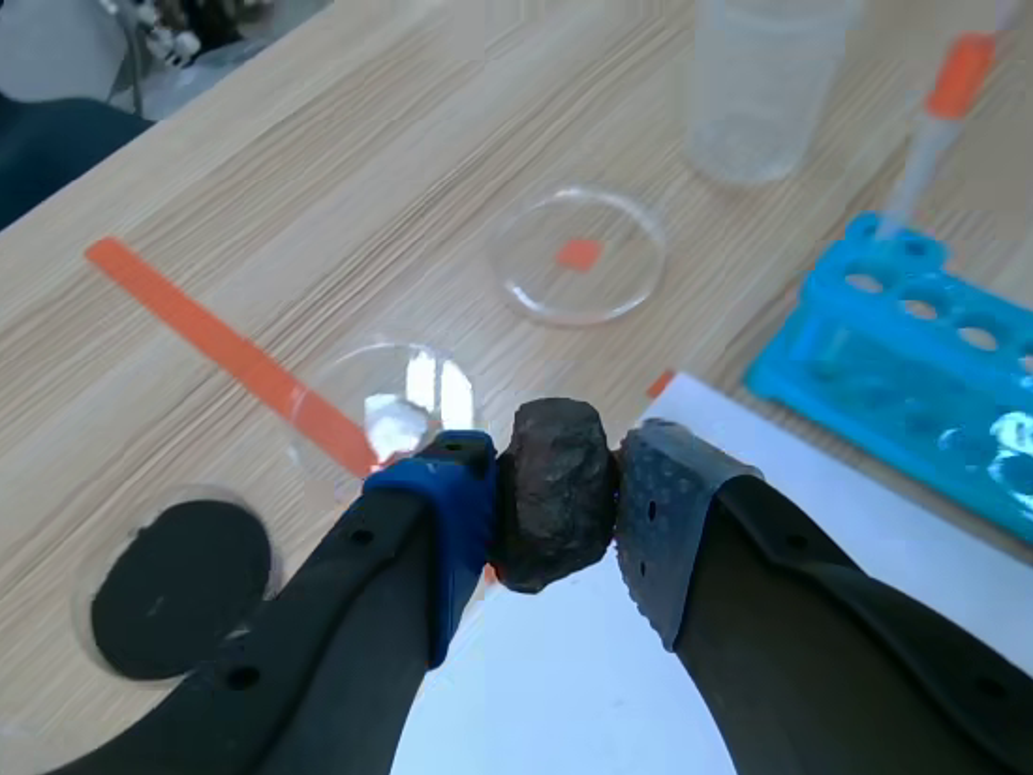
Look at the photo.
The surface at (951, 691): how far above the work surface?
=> 21.8cm
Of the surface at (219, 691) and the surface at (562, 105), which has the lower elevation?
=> the surface at (562, 105)
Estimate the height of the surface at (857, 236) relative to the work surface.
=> 7.5cm
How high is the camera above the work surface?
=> 29.4cm
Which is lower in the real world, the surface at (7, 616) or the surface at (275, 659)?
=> the surface at (7, 616)
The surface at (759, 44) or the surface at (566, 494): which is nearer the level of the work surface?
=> the surface at (759, 44)
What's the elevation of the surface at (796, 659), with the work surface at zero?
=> 19.9cm
